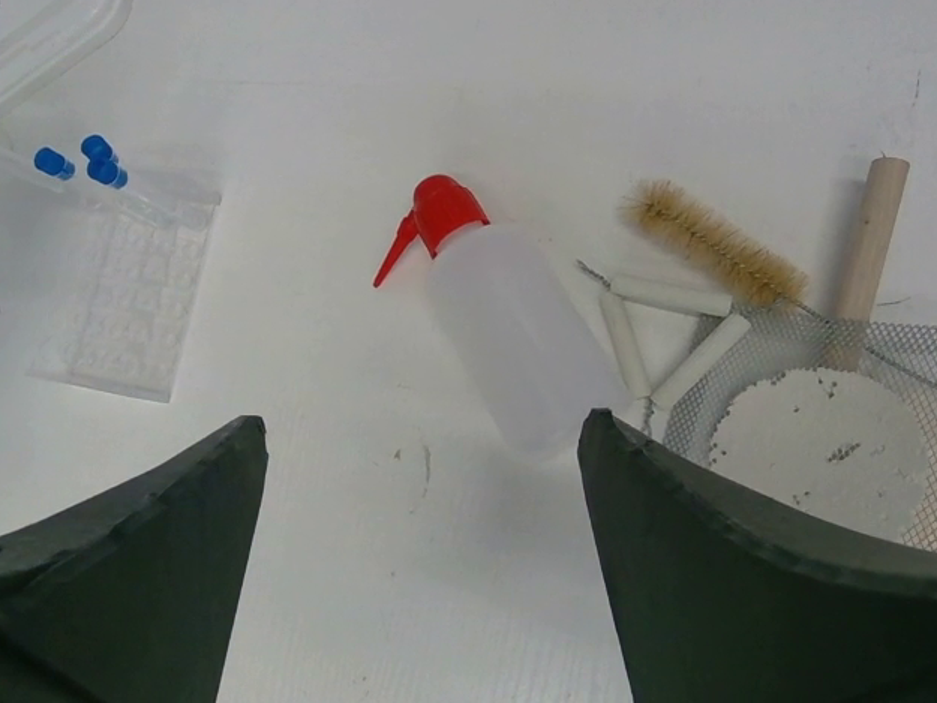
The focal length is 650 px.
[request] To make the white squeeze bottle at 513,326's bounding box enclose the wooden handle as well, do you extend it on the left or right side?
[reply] Right.
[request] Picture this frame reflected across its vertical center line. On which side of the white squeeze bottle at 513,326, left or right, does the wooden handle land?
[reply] Left.
